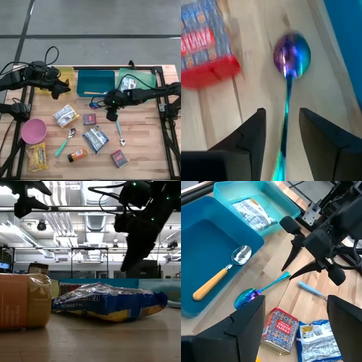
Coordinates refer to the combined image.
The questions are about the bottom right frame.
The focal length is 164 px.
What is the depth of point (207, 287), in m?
0.349
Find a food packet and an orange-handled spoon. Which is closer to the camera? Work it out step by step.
Food packet: at (252, 212), depth ≈ 49.3 cm
Orange-handled spoon: at (218, 276), depth ≈ 37.4 cm
Comparison: 37.4 < 49.3
Closer: orange-handled spoon
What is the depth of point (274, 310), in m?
0.374
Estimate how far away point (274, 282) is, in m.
0.454
